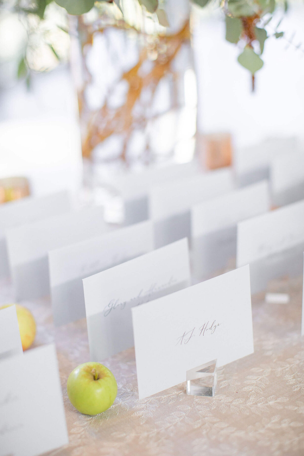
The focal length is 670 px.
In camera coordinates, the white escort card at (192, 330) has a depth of 60cm.
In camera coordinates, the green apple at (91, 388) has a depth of 58cm.
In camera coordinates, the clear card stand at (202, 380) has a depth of 61cm.
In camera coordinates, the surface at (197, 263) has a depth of 79cm.
